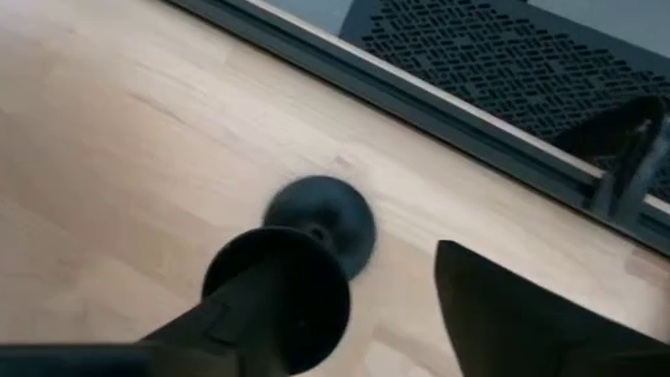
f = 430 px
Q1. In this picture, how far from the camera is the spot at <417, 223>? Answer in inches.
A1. 10.4 inches

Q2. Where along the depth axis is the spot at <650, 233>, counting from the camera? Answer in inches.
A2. 9.9 inches

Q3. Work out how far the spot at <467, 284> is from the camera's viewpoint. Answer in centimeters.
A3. 8.7 centimeters

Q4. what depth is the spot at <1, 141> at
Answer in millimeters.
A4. 260 millimeters

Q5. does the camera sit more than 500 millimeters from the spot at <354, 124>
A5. no

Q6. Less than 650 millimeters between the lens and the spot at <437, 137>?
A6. yes

